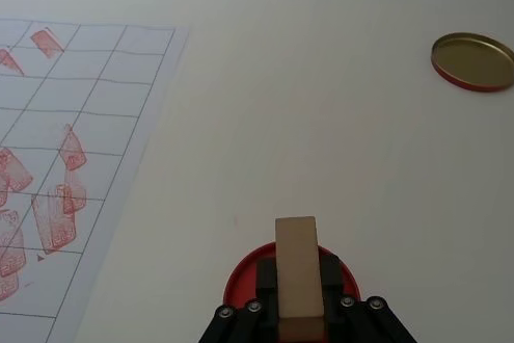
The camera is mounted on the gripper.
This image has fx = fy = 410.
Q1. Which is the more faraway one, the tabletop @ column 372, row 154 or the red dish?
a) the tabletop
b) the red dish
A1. a) the tabletop

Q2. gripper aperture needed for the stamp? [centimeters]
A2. 1.7 centimeters

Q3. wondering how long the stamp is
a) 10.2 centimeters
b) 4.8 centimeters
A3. b) 4.8 centimeters

